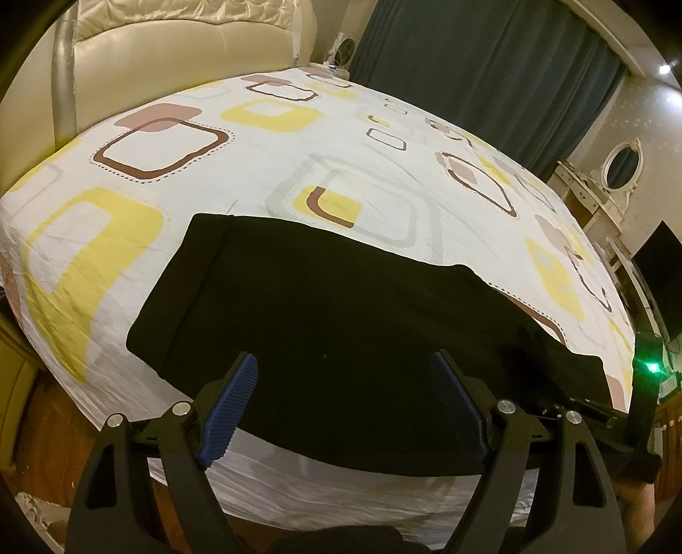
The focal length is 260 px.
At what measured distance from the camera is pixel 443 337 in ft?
0.720

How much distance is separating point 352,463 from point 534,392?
0.198 m

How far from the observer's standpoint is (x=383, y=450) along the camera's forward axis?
150mm

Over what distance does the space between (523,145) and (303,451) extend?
11.064 feet

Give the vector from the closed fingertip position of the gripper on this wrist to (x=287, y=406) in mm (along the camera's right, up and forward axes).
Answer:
(-36, -46, 24)

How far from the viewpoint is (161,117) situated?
0.385m

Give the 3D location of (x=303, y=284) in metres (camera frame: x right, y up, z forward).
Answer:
(-0.032, 0.000, 0.211)

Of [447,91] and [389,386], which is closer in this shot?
[389,386]

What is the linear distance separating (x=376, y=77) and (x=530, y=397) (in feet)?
9.902

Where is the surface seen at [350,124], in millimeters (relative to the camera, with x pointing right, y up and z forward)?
(18, 418, 591)

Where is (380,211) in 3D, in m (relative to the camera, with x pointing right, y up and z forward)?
(0.054, 0.105, 0.360)

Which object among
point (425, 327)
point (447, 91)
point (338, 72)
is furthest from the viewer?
point (447, 91)

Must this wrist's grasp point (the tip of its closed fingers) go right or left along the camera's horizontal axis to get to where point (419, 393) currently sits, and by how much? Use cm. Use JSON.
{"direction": "right", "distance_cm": 5.8}

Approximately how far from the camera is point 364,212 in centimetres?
34.6

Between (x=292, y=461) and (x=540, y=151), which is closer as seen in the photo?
(x=292, y=461)

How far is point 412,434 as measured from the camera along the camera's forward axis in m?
0.161

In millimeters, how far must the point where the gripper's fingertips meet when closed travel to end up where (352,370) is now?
56

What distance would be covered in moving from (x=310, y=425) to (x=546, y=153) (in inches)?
138.19

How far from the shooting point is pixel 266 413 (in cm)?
14.9

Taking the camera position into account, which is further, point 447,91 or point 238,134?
point 447,91

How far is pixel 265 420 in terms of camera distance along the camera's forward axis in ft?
0.481

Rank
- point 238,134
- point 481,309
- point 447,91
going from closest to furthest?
1. point 481,309
2. point 238,134
3. point 447,91

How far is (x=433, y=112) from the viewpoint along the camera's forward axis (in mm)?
2229

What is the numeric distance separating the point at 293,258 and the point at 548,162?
3.477 m

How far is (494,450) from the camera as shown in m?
0.056

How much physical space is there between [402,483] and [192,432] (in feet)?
0.568

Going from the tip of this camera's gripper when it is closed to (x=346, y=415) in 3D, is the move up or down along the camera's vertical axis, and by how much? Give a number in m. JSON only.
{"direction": "down", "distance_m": 0.053}
